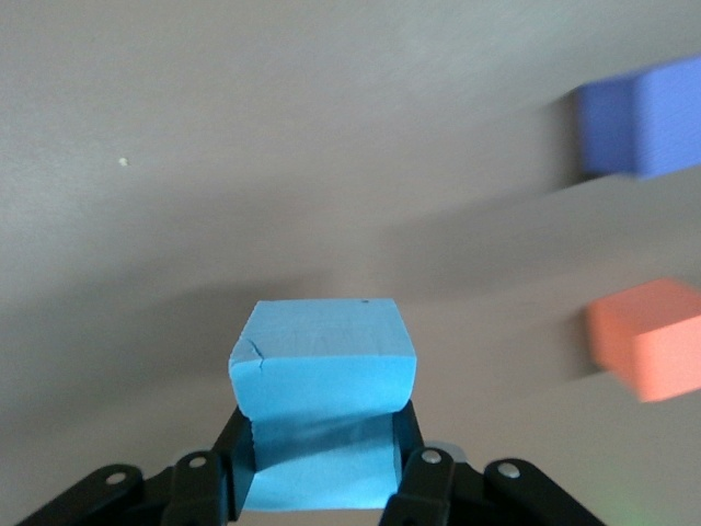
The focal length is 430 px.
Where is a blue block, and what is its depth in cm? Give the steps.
Position in the image: (639, 115)
Edge pixels: (639, 70), (639, 178)
Size in the image = 178 − 70 = 108 px
True size ≈ 6.0 cm
Distance = focal length × true size / size in the image = 430 × 6.0 / 108 = 23.9 cm
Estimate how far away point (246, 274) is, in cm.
30.7
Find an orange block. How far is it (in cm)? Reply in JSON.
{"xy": [646, 326], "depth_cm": 29.7}
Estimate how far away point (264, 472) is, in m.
0.146
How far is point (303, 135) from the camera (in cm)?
28.0
